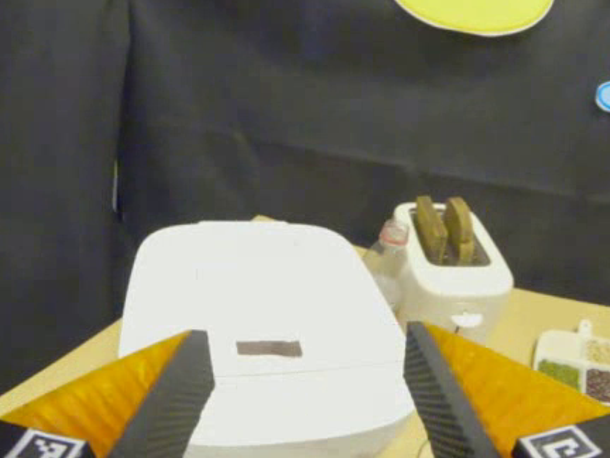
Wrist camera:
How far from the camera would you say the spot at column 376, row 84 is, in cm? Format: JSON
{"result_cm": 76.9}
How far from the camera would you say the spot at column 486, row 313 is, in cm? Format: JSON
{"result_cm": 55.0}
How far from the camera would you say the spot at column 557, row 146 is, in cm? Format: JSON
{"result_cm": 71.6}
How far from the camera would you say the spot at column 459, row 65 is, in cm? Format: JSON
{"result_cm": 70.1}
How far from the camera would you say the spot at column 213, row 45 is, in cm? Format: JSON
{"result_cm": 82.2}
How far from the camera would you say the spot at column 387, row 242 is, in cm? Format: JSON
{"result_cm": 58.8}
